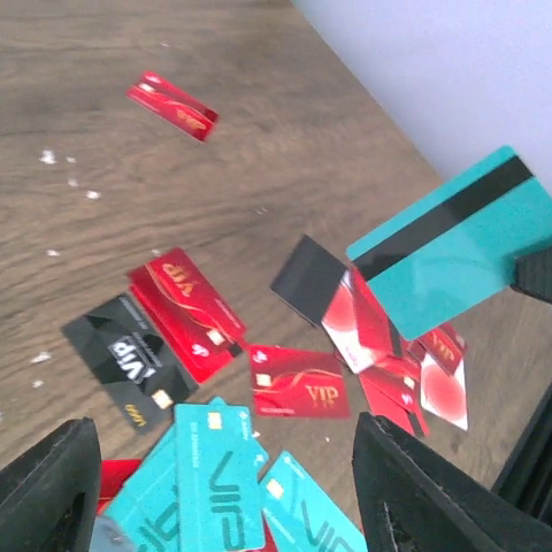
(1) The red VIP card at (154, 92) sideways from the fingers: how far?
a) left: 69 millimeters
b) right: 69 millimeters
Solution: a)
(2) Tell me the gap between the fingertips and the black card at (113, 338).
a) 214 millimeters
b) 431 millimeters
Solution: a)
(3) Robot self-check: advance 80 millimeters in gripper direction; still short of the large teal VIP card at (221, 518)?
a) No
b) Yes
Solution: b)
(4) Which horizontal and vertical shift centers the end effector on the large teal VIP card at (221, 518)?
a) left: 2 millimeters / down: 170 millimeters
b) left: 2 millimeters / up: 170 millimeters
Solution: a)
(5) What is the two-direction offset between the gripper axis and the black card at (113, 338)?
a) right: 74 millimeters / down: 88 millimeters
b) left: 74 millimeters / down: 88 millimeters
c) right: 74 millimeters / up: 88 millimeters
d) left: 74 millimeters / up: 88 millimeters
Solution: b)
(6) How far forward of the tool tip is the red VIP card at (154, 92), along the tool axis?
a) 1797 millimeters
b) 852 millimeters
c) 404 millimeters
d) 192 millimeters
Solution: c)
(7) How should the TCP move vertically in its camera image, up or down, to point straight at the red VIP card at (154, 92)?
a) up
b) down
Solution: a)
